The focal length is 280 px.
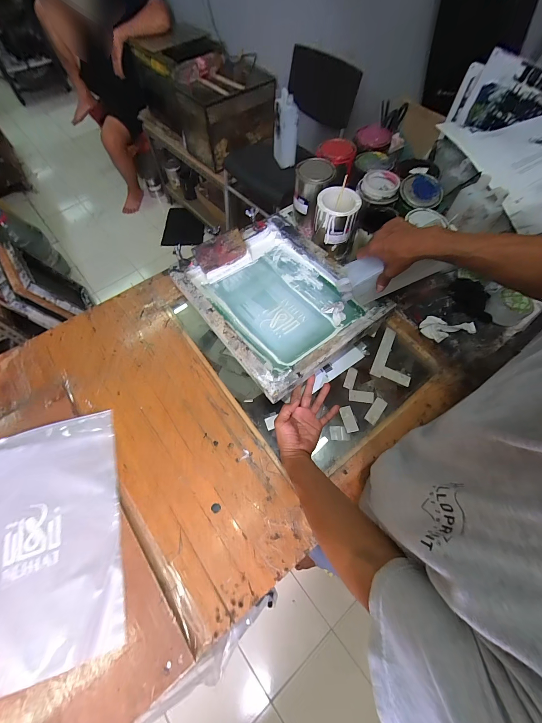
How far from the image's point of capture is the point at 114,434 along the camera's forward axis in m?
0.589

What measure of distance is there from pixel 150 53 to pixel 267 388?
75.73 inches

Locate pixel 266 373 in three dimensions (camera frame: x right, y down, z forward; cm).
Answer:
(-0.9, 2.5, 57.0)

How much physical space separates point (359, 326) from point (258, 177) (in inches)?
39.06

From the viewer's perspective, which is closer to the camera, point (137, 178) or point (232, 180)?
point (232, 180)

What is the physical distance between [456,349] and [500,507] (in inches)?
23.97

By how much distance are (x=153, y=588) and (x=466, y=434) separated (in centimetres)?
53.6

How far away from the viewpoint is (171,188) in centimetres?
204.1

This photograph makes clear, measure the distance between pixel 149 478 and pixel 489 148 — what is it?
3.495ft

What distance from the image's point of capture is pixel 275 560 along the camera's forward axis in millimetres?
494

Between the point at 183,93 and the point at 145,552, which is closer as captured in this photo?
the point at 145,552

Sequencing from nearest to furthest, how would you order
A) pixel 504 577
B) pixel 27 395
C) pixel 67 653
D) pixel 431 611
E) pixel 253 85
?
1. pixel 504 577
2. pixel 431 611
3. pixel 67 653
4. pixel 27 395
5. pixel 253 85

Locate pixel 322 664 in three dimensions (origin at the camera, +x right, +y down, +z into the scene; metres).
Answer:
(0.188, 1.093, 1.018)

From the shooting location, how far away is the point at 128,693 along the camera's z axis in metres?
0.415

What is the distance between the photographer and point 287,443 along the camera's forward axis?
0.536 meters

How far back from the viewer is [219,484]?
55.2 centimetres

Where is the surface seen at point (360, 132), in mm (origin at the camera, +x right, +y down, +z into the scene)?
(259, -665, 818)

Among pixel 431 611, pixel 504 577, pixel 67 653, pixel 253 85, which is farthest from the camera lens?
pixel 253 85

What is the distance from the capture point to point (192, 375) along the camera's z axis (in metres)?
0.656

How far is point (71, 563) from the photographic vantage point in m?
0.485

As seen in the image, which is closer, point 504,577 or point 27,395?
point 504,577

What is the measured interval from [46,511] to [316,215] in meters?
0.876

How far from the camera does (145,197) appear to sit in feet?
7.012
